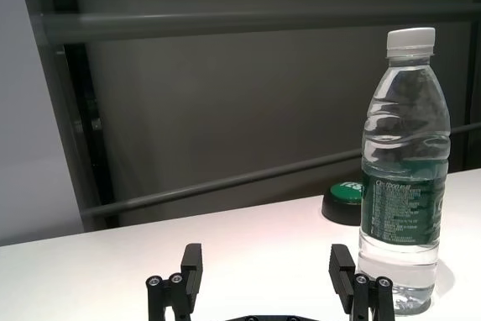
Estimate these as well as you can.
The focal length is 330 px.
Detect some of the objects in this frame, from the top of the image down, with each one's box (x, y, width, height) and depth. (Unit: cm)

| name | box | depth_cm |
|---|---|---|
| clear plastic water bottle | [358, 28, 92, 286] | 23.9 |
| green and black button | [322, 182, 41, 44] | 43.1 |

